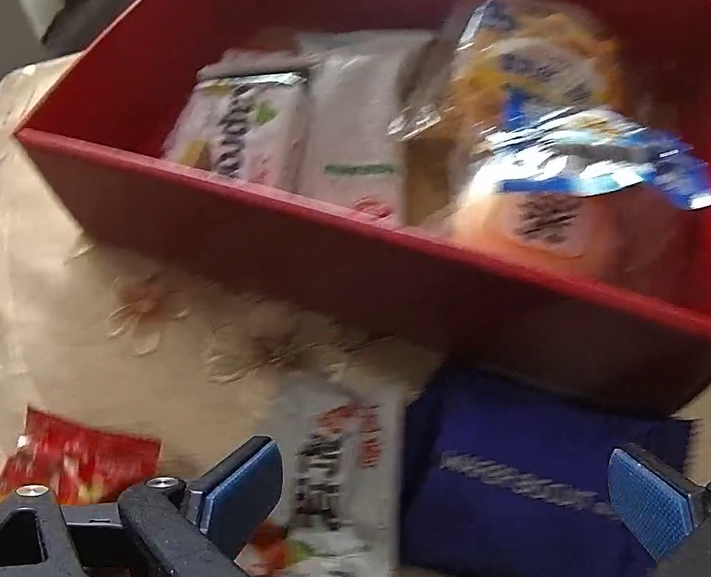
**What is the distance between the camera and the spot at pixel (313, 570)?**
179 millimetres

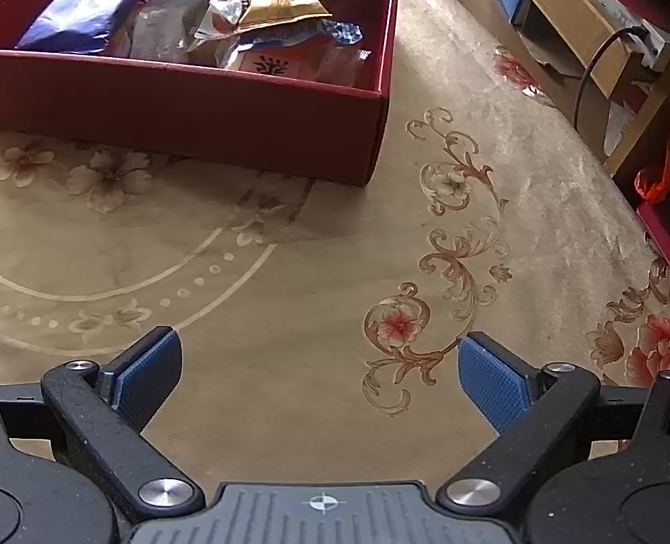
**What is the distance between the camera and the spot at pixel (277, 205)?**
289 millimetres

